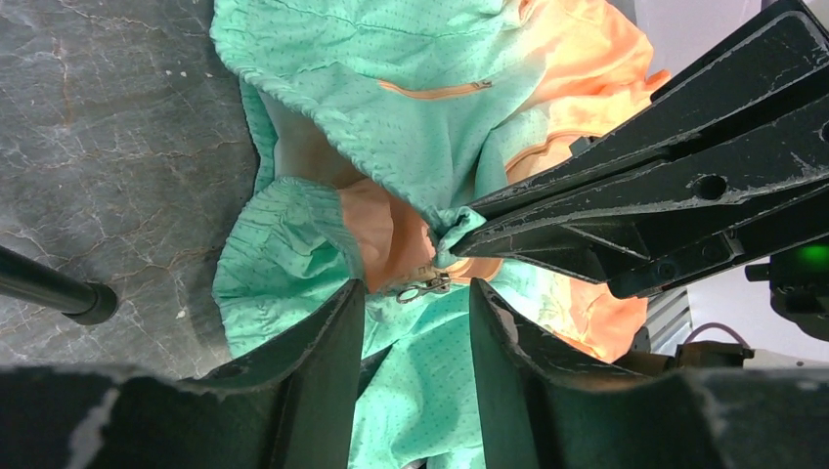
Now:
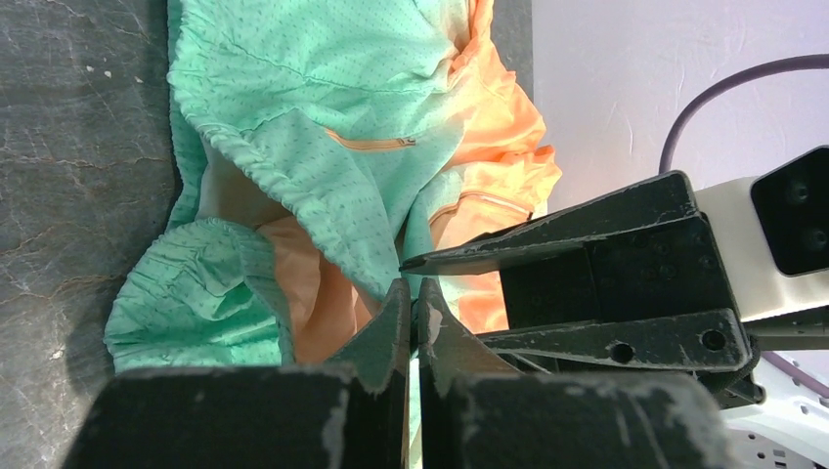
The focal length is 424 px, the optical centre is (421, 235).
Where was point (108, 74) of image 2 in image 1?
[183, 74]
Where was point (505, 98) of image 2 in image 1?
[596, 21]
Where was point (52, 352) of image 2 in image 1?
[177, 312]
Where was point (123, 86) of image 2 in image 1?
[197, 82]
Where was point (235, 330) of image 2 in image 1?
[323, 286]
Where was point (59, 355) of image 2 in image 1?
[182, 314]
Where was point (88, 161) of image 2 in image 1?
[179, 151]
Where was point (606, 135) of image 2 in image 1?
hidden
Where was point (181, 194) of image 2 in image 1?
[260, 167]
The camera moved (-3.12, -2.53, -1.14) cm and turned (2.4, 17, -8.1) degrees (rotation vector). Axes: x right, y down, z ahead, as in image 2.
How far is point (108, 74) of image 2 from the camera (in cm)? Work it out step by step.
Same point in image 1: (183, 74)
Lens distortion: small
Without the rotation = (183, 74) rotated by (-2.4, -17, 8.1) degrees = (19, 8)
Disparity in x = 19 - 108 = -89 px
Pixels from centre = 19 - 421 = -402 px
Depth = (focal length * move right - pixels from centre * move ahead) / disparity = (424 * (-3.12) - (-402) * (-1.14)) / (-89) = (-1322.88 - 458.28) / (-89) = -1781.16 / (-89) = 20.0 cm
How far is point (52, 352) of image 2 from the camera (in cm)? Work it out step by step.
Same point in image 1: (177, 312)
Lens distortion: small
Without the rotation = (177, 312) rotated by (-2.4, -17, 8.1) degrees = (-49, 299)
Disparity in x = -49 - 52 = -101 px
Pixels from centre = -49 - 421 = -470 px
Depth = (focal length * move right - pixels from centre * move ahead) / disparity = (424 * (-3.12) - (-470) * (-1.14)) / (-101) = (-1322.88 - 535.8) / (-101) = -1858.68 / (-101) = 18.4 cm
